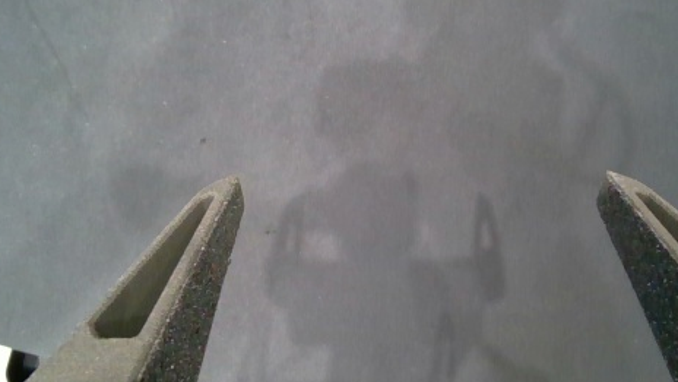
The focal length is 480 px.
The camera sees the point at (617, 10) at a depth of 9.7 in.
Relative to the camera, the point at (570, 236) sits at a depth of 10.0 in.
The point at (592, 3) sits 9.7 in from the camera.
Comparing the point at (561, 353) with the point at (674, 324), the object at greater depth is the point at (561, 353).
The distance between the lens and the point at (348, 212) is 10.2 in.
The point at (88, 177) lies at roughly 10.5 in from the camera.
